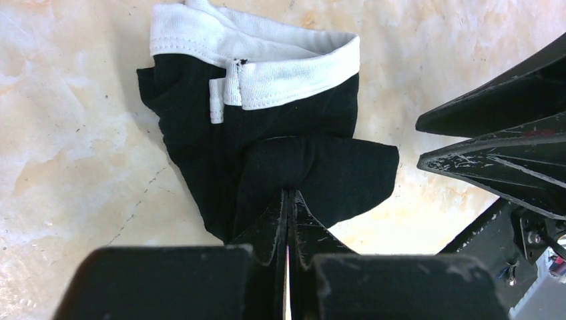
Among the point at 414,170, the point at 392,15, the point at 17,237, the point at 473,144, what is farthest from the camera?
the point at 414,170

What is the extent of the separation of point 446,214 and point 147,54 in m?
0.26

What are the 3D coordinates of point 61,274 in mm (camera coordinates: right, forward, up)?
(-97, 123, -49)

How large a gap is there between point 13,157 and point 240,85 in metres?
0.09

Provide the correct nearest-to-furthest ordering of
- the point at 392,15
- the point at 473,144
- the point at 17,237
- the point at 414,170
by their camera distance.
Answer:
the point at 17,237, the point at 473,144, the point at 392,15, the point at 414,170

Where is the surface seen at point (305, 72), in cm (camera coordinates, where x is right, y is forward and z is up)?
(0.8, 12.8, 3.9)

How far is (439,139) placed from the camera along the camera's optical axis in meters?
0.24

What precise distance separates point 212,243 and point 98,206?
57 mm

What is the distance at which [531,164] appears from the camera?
0.15 meters

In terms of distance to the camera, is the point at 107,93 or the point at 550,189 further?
the point at 550,189

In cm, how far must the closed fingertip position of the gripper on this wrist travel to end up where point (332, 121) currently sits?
4.8

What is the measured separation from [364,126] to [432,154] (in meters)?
0.05

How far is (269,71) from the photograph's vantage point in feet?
0.40

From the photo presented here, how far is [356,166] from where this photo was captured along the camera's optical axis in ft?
0.51

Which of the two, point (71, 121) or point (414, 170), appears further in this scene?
point (414, 170)

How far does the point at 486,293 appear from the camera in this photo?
1.20 inches

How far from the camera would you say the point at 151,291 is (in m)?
0.03

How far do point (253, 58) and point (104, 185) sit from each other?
89 mm

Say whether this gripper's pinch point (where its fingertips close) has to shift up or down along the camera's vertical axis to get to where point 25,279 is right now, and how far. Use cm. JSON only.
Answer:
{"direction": "down", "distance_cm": 3.0}

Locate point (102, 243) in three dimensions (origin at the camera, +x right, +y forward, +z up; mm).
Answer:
(-84, 129, -38)

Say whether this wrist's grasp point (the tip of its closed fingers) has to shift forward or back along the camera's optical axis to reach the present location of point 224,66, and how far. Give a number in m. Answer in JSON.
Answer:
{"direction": "back", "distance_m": 0.021}

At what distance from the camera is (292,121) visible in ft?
0.47

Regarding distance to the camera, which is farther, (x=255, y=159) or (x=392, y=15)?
(x=392, y=15)

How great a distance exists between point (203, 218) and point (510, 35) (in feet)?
1.10

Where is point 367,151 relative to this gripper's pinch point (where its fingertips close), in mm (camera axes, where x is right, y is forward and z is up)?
(43, 8, 24)

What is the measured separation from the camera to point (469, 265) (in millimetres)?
33

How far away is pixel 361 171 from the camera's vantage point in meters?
0.16
